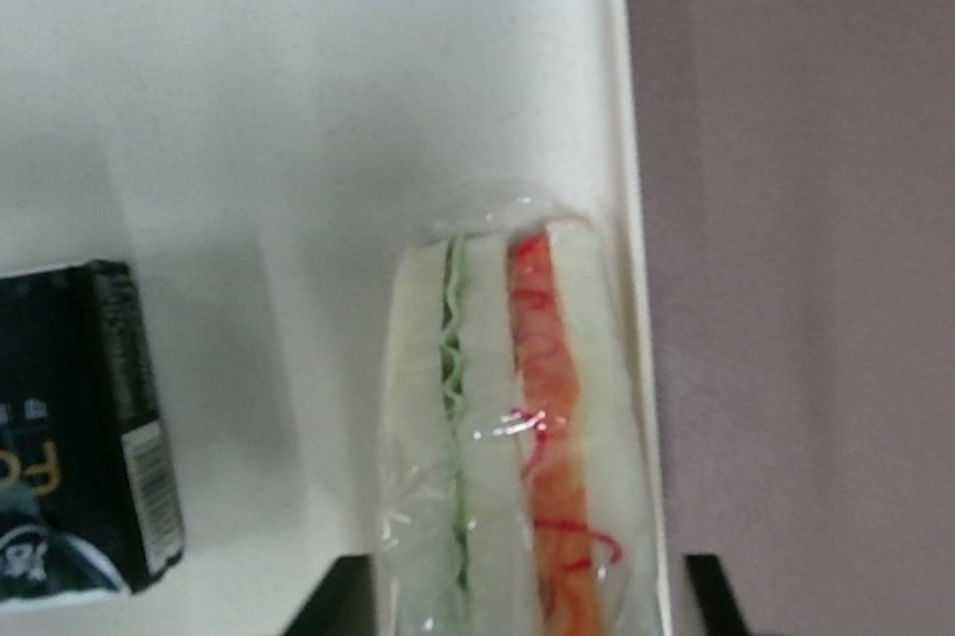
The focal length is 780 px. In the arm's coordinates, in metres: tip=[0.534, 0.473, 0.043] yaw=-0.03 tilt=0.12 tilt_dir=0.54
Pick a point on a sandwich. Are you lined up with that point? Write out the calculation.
Sandwich: at (525, 495)
Going straight down, the gripper lands at: (533, 581)
Offset right in the image ~ -0.001 m
Offset up in the image ~ 0.018 m
Image right, in the arm's axes = (cos(yaw), sin(yaw)) = (cos(-0.03), sin(-0.03)) = (1.000, -0.030)
Image up, in the arm's axes = (-sin(yaw), cos(yaw)) = (0.030, 1.000)
Move = offset right * image right + offset up * image up = -0.001 * (1.000, -0.030) + 0.018 * (0.030, 1.000) = (0.000, 0.018) m
Goal = tip + move = (0.534, 0.473) + (0.000, 0.018) = (0.534, 0.491) m
Distance to move = sqrt(0.000**2 + 0.018**2) = 0.018 m
Lined up (within 0.02 m)? 0.018 < 0.02, so yes
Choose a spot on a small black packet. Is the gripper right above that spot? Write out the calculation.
Small black packet: at (41, 433)
Going straight down, the gripper lands at: (533, 581)
Offset right in the image ~ -0.100 m
Offset up in the image ~ 0.031 m
Image right, in the arm's axes = (cos(yaw), sin(yaw)) = (cos(-0.03), sin(-0.03)) = (1.000, -0.030)
Image up, in the arm's axes = (-sin(yaw), cos(yaw)) = (0.030, 1.000)
Move = offset right * image right + offset up * image up = -0.100 * (1.000, -0.030) + 0.031 * (0.030, 1.000) = (-0.099, 0.034) m
Goal = tip + move = (0.534, 0.473) + (-0.099, 0.034) = (0.435, 0.507) m
Distance to move = sqrt((-0.099)**2 + 0.034**2) = 0.105 m
Lined up (within 0.02 m)? 0.105 >= 0.02, so no
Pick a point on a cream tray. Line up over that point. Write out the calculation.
Cream tray: at (233, 71)
Going straight down, the gripper lands at: (533, 581)
Offset right in the image ~ -0.068 m
Offset up in the image ~ 0.112 m
Image right, in the arm's axes = (cos(yaw), sin(yaw)) = (cos(-0.03), sin(-0.03)) = (1.000, -0.030)
Image up, in the arm's axes = (-sin(yaw), cos(yaw)) = (0.030, 1.000)
Move = offset right * image right + offset up * image up = -0.068 * (1.000, -0.030) + 0.112 * (0.030, 1.000) = (-0.065, 0.114) m
Goal = tip + move = (0.534, 0.473) + (-0.065, 0.114) = (0.469, 0.587) m
Distance to move = sqrt((-0.065)**2 + 0.114**2) = 0.131 m
Lined up to begin with (within 0.02 m)? 0.131 >= 0.02, so no
